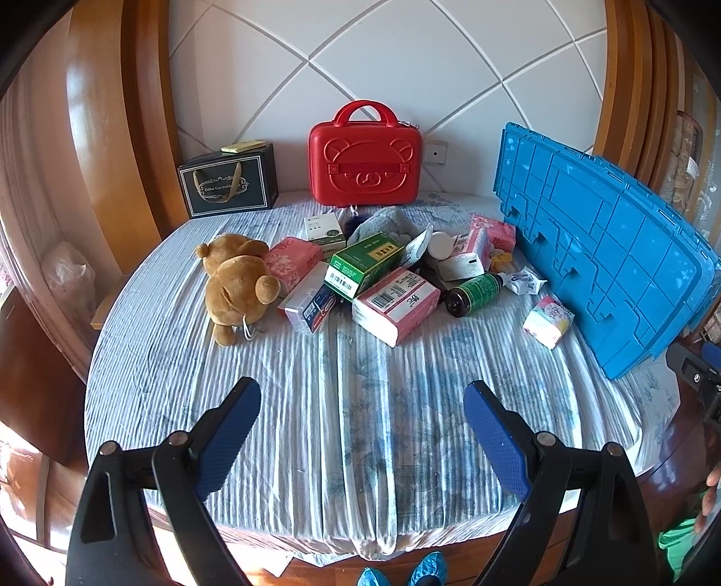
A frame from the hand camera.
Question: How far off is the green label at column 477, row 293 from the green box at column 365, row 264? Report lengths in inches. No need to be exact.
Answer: approximately 7 in

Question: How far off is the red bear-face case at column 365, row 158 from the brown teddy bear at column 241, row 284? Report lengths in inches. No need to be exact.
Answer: approximately 17 in

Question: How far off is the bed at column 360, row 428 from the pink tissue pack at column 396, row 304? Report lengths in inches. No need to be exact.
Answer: approximately 7 in

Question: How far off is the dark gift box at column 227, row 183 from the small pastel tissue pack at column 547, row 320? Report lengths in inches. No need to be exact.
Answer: approximately 32 in

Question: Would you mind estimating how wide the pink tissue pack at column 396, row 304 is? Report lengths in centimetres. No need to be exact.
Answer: approximately 12 cm

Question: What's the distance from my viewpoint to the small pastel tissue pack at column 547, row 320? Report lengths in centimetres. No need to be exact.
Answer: approximately 37 cm

